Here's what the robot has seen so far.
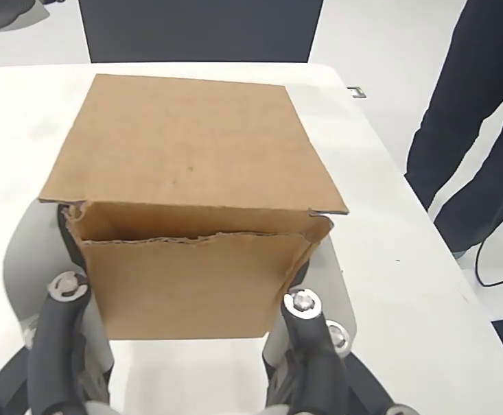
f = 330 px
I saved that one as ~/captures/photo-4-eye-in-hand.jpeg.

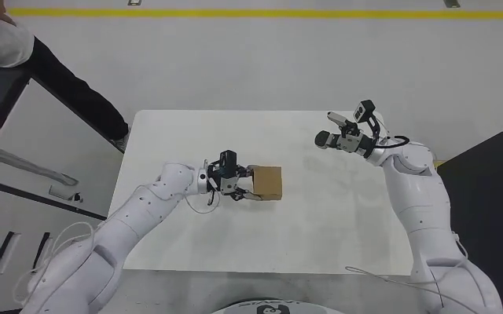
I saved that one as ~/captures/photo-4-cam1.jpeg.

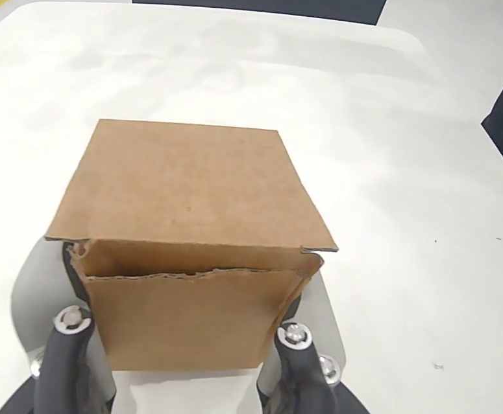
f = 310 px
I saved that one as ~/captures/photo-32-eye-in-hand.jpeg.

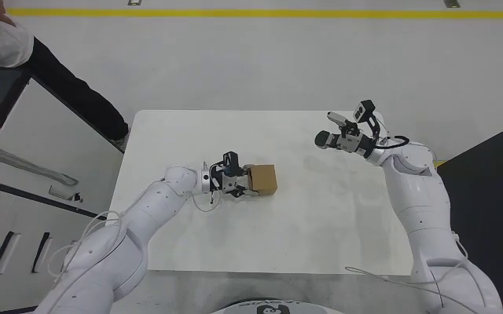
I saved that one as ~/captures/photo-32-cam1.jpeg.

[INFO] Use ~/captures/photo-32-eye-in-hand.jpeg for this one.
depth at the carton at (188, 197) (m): 0.10
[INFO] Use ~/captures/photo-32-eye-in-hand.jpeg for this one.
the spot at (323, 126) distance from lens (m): 0.32
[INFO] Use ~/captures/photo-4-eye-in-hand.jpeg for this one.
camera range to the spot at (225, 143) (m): 0.11
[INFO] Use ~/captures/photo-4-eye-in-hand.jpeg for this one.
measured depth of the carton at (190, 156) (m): 0.10
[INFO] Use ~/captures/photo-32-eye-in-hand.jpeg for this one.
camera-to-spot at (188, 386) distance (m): 0.15
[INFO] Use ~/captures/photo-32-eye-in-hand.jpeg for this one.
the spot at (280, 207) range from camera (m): 0.10
